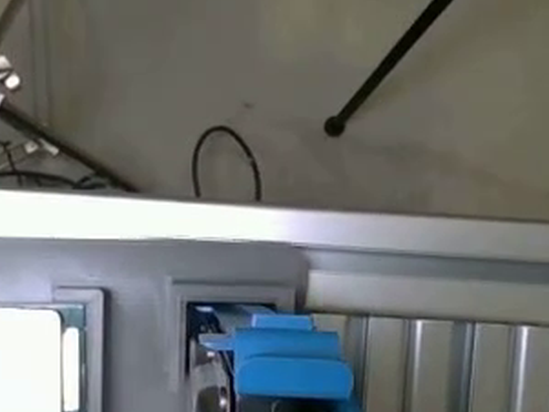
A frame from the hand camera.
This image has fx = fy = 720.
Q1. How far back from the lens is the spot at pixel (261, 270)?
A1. ~257 mm

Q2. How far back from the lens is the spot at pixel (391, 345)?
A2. ~269 mm

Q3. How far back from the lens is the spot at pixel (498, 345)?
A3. ~274 mm

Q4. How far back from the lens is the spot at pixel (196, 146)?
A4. ~1079 mm

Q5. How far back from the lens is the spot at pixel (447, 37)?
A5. ~1144 mm

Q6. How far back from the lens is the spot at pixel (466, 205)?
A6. ~1115 mm

